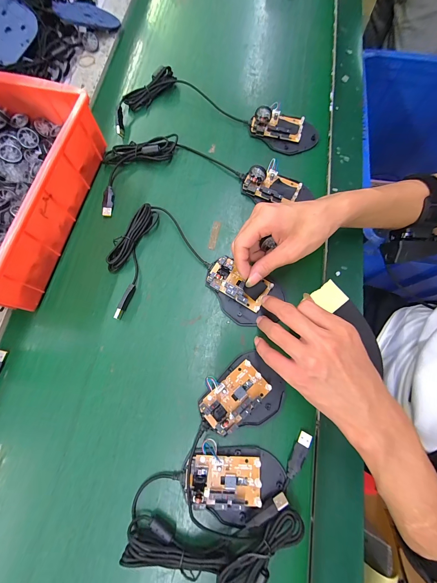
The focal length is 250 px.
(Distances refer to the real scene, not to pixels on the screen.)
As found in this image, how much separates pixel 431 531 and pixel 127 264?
1.344 feet

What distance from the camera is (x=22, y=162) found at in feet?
1.16

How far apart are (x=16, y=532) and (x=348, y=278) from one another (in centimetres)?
48.1

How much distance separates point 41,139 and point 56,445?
0.41m

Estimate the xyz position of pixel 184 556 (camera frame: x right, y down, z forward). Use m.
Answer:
(-0.034, 0.260, 0.242)

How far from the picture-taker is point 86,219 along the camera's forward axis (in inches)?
14.18

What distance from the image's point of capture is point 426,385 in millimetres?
317

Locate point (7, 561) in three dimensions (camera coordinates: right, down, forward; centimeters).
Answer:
(-21.7, 27.8, 25.4)

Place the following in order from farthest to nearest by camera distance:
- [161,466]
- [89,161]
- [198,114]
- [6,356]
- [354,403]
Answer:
[198,114] > [89,161] > [6,356] > [161,466] > [354,403]

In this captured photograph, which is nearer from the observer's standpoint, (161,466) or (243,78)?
(161,466)

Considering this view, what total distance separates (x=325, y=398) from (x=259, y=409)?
0.09 meters

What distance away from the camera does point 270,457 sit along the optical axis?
276 mm

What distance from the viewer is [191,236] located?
344 mm

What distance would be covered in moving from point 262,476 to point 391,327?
0.34m

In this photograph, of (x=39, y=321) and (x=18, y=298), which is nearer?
(x=18, y=298)

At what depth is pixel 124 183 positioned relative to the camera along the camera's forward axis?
1.220ft

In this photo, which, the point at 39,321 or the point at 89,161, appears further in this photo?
the point at 89,161

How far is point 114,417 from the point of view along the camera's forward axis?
0.29 meters

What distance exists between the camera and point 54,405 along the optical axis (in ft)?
0.96

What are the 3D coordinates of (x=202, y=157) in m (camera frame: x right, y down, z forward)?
(-0.025, -0.207, 0.382)

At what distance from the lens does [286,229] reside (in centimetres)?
26.3

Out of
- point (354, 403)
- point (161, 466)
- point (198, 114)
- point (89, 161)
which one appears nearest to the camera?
point (354, 403)
